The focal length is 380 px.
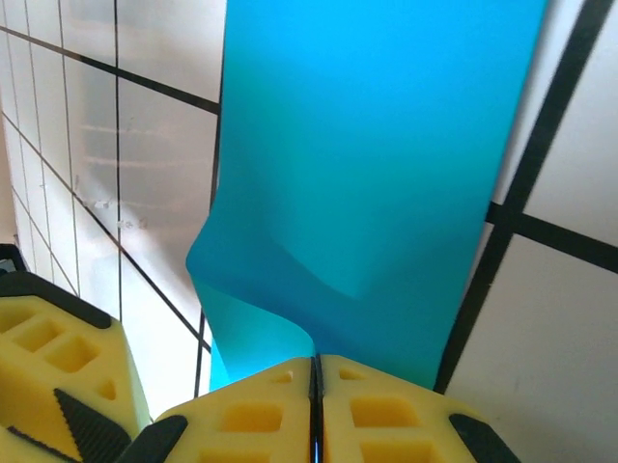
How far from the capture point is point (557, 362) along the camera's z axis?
69 mm

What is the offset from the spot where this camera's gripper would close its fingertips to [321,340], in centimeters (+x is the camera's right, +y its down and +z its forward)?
(0.2, -0.4, 1.7)

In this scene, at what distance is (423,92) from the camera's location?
78 mm

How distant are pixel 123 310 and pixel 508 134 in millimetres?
248

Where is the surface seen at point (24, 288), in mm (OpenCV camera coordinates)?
(-88, 17, 117)

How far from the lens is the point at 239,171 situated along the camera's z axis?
0.419ft

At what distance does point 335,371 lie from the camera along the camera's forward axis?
80 millimetres

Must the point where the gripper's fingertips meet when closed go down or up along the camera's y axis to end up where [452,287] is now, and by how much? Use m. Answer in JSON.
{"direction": "up", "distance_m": 0.023}

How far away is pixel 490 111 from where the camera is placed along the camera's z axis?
0.228 feet

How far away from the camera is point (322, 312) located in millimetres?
108

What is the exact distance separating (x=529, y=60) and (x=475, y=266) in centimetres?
3.8

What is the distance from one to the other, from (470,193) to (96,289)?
0.295 m

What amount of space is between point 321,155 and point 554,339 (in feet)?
0.214

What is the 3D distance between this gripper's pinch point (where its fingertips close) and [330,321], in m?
0.018

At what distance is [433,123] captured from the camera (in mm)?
77

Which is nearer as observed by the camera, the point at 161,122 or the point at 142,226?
the point at 161,122

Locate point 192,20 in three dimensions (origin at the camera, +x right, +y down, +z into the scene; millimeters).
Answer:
(-42, -77, 136)

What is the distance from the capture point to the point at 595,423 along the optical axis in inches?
2.59

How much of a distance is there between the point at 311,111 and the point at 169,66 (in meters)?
0.085

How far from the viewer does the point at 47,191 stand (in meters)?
0.361

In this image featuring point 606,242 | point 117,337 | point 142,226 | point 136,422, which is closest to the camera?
point 606,242

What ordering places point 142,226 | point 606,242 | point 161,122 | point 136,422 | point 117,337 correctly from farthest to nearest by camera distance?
point 142,226 → point 161,122 → point 117,337 → point 136,422 → point 606,242

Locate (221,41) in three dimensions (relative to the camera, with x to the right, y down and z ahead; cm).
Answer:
(-2.9, -6.4, 12.5)

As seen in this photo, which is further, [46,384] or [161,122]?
[161,122]

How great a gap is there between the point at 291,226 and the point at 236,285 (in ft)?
0.131

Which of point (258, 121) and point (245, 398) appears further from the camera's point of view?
point (258, 121)

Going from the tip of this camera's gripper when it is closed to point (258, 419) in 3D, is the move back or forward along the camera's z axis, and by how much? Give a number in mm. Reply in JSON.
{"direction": "back", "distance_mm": 20}
